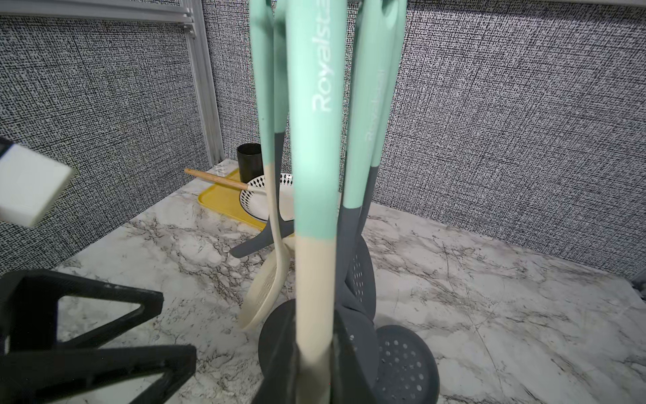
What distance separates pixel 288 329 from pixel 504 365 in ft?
1.554

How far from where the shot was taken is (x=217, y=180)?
613 millimetres

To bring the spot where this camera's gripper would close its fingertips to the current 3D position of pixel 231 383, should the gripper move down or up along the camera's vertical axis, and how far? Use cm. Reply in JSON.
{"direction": "down", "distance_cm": 19.5}

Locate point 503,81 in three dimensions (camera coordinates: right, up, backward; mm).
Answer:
(390, 221, -466)

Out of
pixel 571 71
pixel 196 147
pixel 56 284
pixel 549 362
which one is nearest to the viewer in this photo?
pixel 56 284

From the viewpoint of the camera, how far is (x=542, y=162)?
1.642ft

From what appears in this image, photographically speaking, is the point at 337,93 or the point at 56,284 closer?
the point at 337,93

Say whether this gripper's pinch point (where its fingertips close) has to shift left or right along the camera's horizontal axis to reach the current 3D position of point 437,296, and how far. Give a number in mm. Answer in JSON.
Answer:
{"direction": "right", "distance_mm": 244}

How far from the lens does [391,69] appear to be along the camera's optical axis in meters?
0.110

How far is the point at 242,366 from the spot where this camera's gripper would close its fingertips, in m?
0.321

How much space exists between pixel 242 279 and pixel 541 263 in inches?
27.18

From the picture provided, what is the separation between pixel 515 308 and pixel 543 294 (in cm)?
9.4

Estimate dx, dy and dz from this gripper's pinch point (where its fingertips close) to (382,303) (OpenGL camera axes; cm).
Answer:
(12.7, -14.0, -33.4)

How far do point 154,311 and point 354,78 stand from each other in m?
0.213

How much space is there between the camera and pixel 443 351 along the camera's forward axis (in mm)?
372

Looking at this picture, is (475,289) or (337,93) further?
(475,289)

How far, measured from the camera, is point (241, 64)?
2.163 ft

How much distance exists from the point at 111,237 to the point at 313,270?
2.073 feet

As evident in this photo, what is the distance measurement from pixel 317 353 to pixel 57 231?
680 mm

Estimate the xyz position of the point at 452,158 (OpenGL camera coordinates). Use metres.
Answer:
(0.349, 0.088, -0.571)

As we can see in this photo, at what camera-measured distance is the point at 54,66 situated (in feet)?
1.369

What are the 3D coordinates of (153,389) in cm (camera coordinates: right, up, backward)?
(-7.9, -8.8, -11.0)

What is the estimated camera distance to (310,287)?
0.064m

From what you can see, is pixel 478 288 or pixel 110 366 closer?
pixel 110 366

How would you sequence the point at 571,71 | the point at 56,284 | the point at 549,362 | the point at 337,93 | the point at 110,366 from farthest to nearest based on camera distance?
the point at 571,71, the point at 549,362, the point at 56,284, the point at 110,366, the point at 337,93

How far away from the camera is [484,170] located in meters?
0.555

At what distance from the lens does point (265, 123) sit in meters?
0.160
